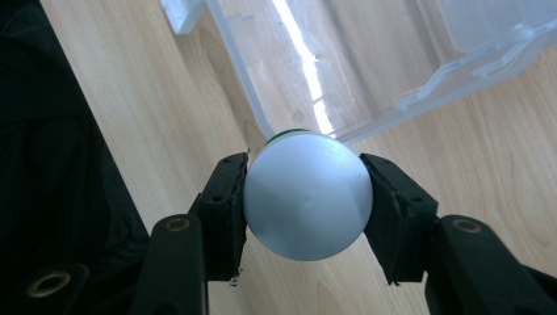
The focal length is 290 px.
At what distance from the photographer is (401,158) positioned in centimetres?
27.8

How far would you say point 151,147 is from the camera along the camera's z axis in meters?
0.276

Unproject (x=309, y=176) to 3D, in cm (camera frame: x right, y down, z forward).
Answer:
(0.9, 0.6, 8.4)

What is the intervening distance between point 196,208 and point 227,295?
9.55 inches

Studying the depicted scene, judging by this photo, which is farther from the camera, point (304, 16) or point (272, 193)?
point (304, 16)

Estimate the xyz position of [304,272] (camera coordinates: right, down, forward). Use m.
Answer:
(0.026, 0.114, 0.281)

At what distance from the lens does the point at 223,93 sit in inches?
10.81

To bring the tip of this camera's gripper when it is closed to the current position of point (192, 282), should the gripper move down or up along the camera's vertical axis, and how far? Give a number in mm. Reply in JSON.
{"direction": "down", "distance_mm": 16}

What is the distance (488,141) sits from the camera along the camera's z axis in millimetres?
278

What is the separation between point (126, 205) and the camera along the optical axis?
0.357 meters

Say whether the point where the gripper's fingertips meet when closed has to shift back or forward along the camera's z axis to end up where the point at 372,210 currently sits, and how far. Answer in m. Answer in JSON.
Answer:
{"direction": "back", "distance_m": 0.024}

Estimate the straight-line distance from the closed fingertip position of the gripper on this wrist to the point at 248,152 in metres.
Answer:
0.169

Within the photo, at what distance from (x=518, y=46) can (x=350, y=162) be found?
0.305 meters

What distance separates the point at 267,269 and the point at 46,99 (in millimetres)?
296

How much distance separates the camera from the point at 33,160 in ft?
0.954

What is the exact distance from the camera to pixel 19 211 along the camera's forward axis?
0.286 meters

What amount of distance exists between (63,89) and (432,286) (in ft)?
1.287

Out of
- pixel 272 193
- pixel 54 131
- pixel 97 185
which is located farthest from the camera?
pixel 97 185

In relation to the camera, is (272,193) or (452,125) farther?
(452,125)

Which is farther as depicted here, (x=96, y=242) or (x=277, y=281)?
(x=96, y=242)

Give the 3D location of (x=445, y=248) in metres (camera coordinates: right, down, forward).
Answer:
(0.036, 0.020, 0.062)

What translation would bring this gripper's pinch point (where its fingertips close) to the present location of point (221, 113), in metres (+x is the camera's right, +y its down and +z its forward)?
(-0.063, -0.049, 0.163)

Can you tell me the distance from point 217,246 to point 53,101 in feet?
1.112

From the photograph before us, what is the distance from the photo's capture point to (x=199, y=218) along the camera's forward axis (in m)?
0.071

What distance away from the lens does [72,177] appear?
326 mm

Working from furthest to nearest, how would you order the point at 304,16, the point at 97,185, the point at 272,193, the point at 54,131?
the point at 97,185, the point at 54,131, the point at 304,16, the point at 272,193

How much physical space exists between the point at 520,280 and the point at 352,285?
256 millimetres
